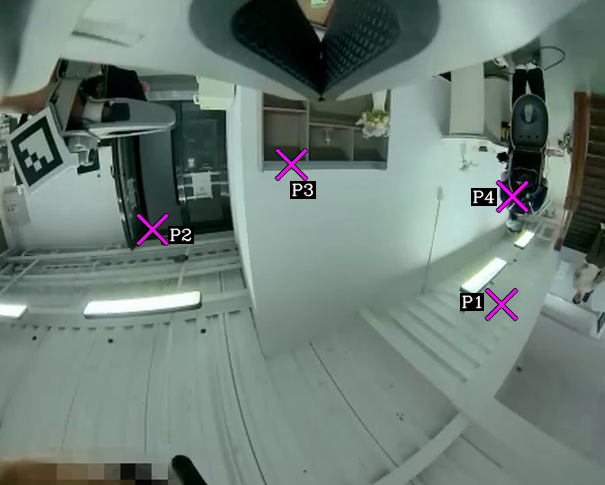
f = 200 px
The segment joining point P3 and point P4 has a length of 1.72 metres.
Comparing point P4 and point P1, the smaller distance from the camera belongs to point P4.
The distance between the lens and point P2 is 3.38 metres.
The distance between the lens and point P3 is 1.08 metres.
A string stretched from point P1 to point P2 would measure 5.47 metres.
